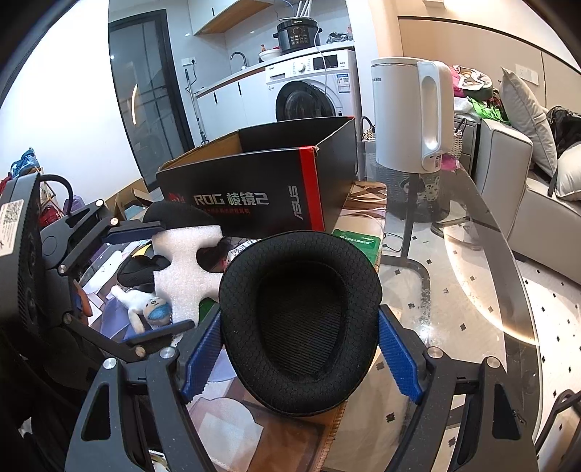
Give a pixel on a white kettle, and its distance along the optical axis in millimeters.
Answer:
[410, 113], 298 millimeters

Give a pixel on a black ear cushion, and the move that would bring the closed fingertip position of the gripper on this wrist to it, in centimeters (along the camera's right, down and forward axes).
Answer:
(301, 301), offset (-0.1, -0.7, -0.3)

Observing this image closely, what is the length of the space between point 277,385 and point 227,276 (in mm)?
60

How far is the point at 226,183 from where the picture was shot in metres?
0.221

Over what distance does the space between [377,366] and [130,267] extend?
28.0 cm

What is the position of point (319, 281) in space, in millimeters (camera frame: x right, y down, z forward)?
(10, 17, 128)

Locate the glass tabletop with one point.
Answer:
[472,291]

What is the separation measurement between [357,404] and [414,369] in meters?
0.080

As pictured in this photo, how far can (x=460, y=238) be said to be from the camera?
236 mm

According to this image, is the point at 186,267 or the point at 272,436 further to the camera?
the point at 186,267

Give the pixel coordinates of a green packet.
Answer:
(356, 243)

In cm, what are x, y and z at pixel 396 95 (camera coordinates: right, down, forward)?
(16.5, -27.0, 29.0)

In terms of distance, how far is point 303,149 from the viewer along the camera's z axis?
170mm

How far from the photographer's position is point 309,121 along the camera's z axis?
346 mm

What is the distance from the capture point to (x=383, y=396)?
0.119 m

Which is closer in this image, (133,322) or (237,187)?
(133,322)

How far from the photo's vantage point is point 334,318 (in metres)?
0.122

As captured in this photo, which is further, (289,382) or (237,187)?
(237,187)

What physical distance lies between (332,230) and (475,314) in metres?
0.183

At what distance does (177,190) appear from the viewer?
0.843 feet

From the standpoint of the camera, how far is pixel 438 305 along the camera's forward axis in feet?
0.578
